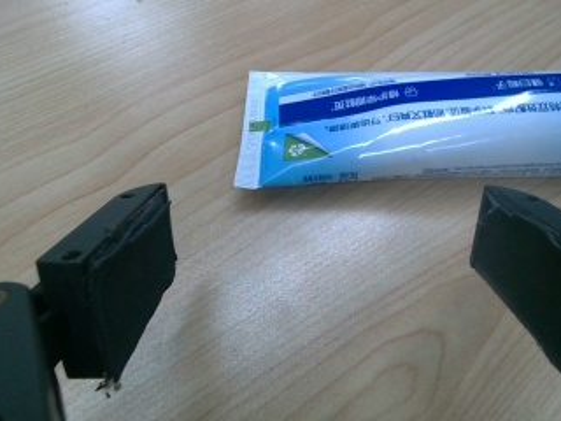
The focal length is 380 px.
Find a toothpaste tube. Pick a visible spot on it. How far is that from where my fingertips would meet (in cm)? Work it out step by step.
Where the fingertips would meet: at (333, 217), depth ≈ 11.2 cm
Toothpaste tube: at (339, 127), depth ≈ 13.5 cm
Forward = object depth − fingertip depth = 13.5 − 11.2 = 2.3 cm
Right of the fingertips ≈ 0.4 cm
Down from the fingertips ≈ -3.2 cm
Straight-line distance = √(forward² + right² + down²) = √(2.3² + 0.4² + (-3.2)²) = 4.0 cm
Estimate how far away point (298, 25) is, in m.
0.19
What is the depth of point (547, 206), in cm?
8.4
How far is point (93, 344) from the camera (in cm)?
6.8
